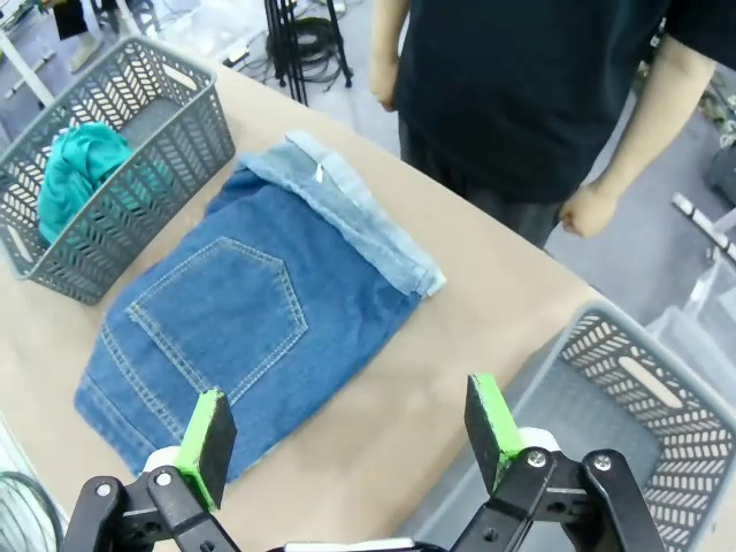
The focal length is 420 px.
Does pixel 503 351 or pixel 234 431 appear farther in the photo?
pixel 503 351

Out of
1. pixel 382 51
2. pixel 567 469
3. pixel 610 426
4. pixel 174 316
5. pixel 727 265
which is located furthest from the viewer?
pixel 727 265

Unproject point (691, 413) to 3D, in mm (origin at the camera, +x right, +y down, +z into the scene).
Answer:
(297, 117, 289)

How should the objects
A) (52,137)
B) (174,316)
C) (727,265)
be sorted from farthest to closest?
1. (727,265)
2. (52,137)
3. (174,316)

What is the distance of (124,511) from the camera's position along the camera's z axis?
82 millimetres

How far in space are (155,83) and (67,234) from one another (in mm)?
308

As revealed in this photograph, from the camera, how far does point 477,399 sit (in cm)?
12.5

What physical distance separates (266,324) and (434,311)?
0.556 feet

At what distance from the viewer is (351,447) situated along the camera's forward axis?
15.05 inches

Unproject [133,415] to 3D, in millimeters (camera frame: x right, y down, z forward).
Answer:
(-208, 115, 320)

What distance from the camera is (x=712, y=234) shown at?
1371mm

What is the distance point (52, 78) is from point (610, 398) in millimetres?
3035

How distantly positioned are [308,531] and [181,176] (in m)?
0.41

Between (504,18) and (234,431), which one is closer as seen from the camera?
(234,431)

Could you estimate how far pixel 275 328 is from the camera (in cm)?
37.2

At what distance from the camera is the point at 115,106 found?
490 millimetres

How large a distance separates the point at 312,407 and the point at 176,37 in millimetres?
2168

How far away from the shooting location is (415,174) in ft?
1.58

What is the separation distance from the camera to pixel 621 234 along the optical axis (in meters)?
1.42

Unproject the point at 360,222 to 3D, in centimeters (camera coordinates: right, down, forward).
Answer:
(-0.8, -6.3, 41.2)

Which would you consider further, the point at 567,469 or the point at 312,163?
the point at 312,163

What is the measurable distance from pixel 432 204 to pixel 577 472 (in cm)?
40.5

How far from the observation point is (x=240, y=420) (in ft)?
1.09
